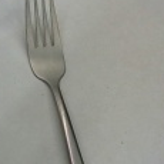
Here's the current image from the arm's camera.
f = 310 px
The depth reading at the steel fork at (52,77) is 20.1 centimetres.
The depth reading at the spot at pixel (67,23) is 22.6 centimetres.
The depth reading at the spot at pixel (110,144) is 19.0 centimetres.
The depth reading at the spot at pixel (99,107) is 20.0 centimetres.
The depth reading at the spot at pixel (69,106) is 19.5 centimetres.
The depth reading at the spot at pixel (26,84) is 19.5 centimetres.
